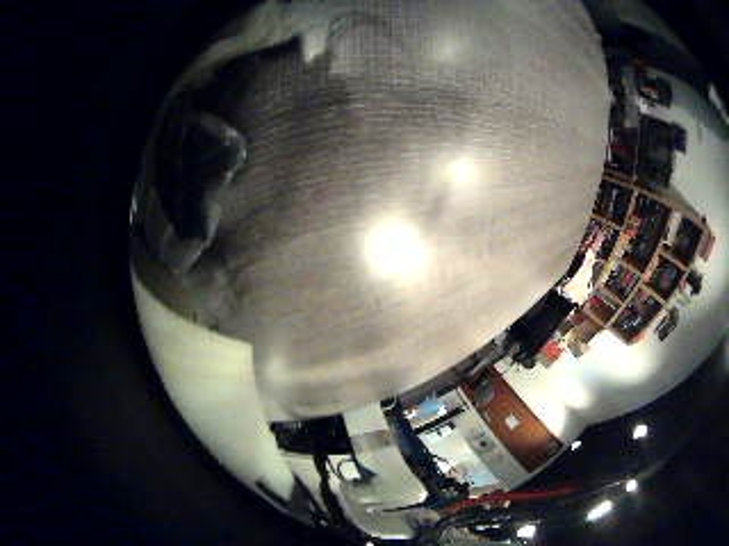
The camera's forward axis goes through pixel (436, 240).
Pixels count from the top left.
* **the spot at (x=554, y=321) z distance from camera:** 188 cm
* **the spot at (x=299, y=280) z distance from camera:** 8 cm
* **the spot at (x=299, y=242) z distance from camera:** 7 cm
